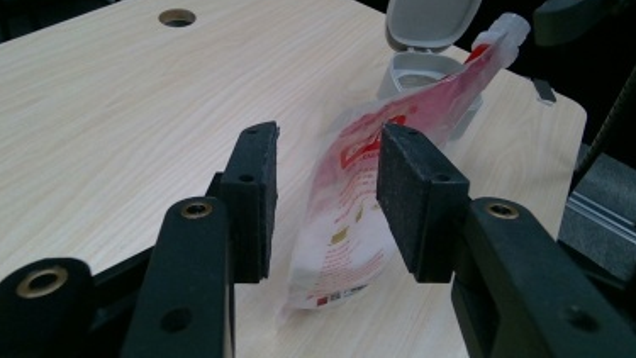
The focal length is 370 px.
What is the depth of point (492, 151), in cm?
41.0
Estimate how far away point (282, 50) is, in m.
0.484
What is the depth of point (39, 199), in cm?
29.8
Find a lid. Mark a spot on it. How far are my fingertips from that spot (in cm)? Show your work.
Where the fingertips would meet: pixel (321, 138), depth ≈ 10.8 cm
Lid: pixel (433, 4), depth ≈ 30.8 cm
Forward = object depth − fingertip depth = 30.8 − 10.8 = 20.0 cm
Right of the fingertips ≈ 10.3 cm
Down from the fingertips ≈ -12.2 cm
Straight-line distance = √(forward² + right² + down²) = √(20.0² + 10.3² + (-12.2)²) = 25.6 cm
